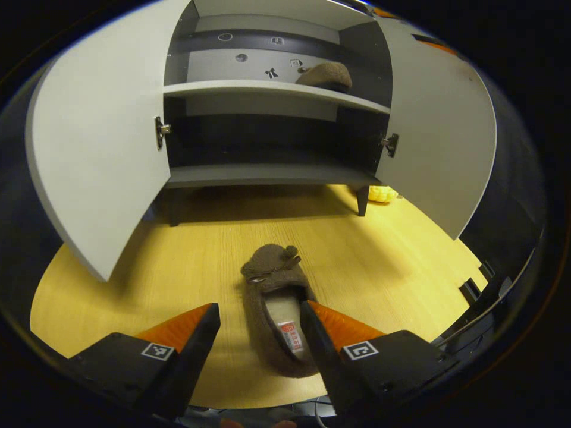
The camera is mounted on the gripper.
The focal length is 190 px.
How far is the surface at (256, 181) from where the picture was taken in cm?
Roughly 34.6 cm.
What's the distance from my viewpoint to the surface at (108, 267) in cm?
Estimated at 11.6 cm.
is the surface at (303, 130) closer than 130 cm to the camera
yes
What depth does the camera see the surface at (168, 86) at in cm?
Depth: 19.6 cm.
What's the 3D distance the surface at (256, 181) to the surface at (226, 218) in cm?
About 14.4 cm, straight-line.
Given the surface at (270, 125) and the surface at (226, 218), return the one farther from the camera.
The surface at (270, 125) lies farther out.
